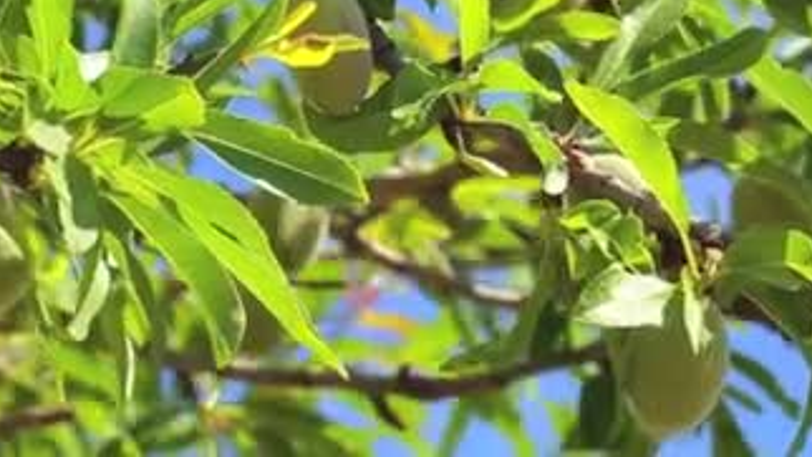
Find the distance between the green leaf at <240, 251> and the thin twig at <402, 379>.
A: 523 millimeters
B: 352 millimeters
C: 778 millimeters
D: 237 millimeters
B
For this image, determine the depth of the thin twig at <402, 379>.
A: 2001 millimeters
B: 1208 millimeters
B
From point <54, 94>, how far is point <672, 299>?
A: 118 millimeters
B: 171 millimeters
B
